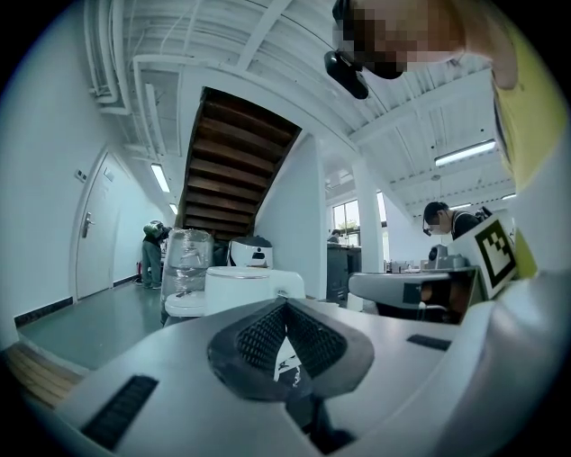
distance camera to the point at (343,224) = 4.11 m
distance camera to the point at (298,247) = 1.56 m
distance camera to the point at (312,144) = 1.61 m
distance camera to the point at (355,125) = 1.57 m
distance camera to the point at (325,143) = 1.70 m
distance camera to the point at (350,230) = 3.94 m
